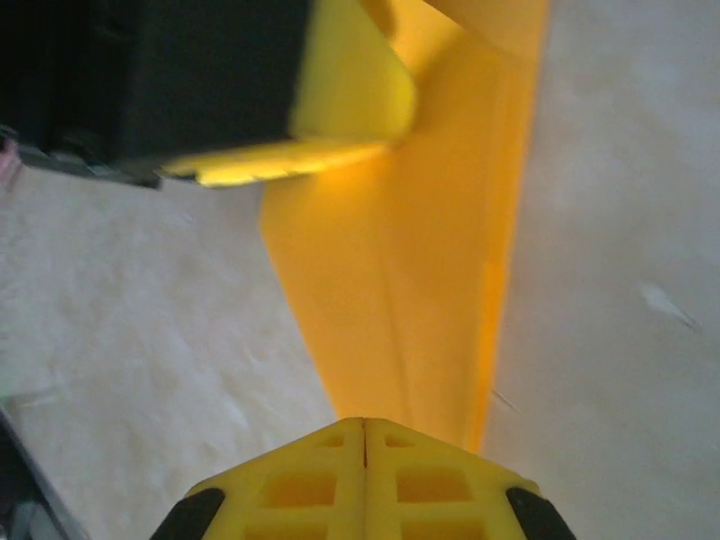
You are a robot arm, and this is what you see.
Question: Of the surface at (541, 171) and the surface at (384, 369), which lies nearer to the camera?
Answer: the surface at (541, 171)

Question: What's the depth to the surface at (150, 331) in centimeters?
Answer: about 21.1 cm

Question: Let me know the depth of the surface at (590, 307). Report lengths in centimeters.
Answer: about 10.3 cm

